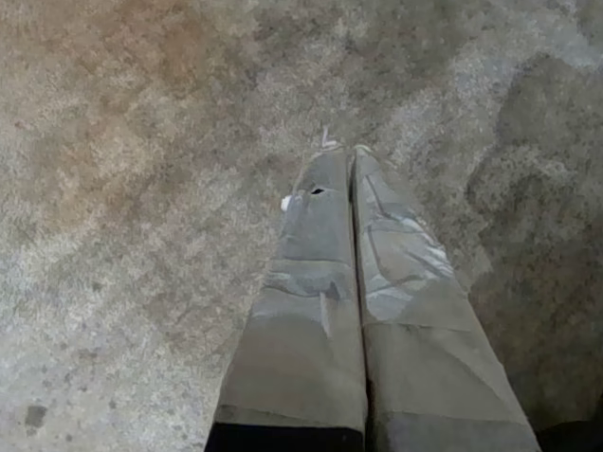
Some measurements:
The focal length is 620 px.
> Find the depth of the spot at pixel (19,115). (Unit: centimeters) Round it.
Roughly 54 cm from the viewpoint.
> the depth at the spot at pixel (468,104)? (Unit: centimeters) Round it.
It's about 54 cm away.
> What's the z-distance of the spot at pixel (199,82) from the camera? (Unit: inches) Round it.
Looks like 21 in.
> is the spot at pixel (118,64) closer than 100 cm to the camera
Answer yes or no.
yes
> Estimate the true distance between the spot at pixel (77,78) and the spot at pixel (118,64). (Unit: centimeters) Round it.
It comes to 4 cm.
